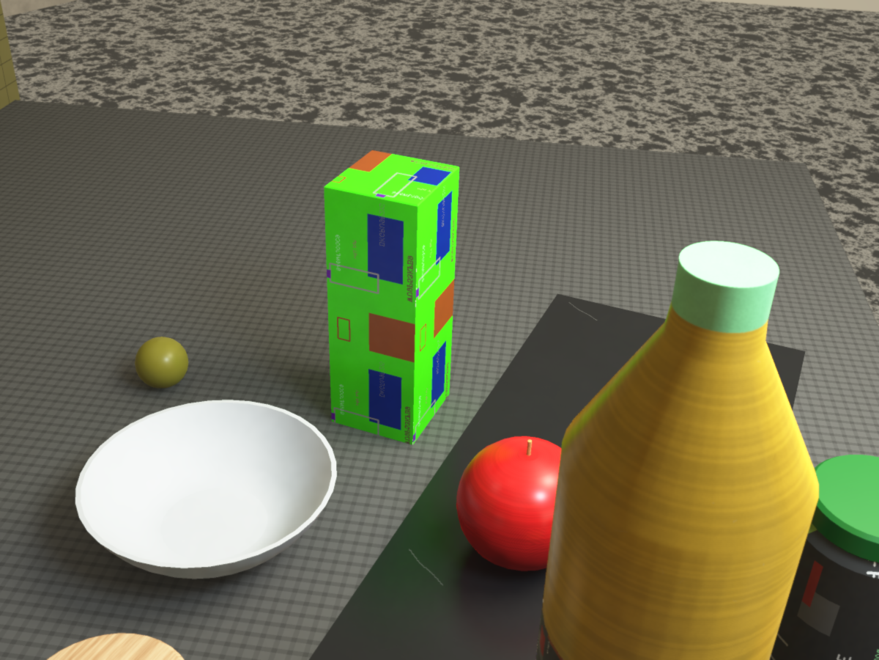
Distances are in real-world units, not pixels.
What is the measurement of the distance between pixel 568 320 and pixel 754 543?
0.571m

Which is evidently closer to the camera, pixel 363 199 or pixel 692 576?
pixel 692 576

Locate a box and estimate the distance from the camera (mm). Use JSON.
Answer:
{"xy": [390, 292], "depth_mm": 664}

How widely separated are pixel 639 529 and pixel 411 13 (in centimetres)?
425.3

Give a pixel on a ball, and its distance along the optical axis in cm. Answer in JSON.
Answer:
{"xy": [161, 362], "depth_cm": 75.0}

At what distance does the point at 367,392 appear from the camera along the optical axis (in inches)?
28.17

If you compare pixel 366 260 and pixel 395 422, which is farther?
pixel 395 422

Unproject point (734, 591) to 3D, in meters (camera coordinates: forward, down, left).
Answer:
(0.321, 0.084, -0.095)

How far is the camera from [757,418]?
12.22 inches

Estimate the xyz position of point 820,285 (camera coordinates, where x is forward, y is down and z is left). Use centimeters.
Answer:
(94.8, -4.2, -36.3)

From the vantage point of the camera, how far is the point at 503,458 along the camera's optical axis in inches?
23.42

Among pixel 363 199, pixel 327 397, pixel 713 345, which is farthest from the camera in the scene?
pixel 327 397

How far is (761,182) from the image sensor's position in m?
1.157

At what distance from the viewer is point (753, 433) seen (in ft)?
1.017

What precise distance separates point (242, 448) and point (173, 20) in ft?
12.493

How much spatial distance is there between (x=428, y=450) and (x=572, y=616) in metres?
0.368

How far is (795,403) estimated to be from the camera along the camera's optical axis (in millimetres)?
783

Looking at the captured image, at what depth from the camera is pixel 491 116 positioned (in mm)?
3252

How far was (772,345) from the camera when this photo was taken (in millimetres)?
853
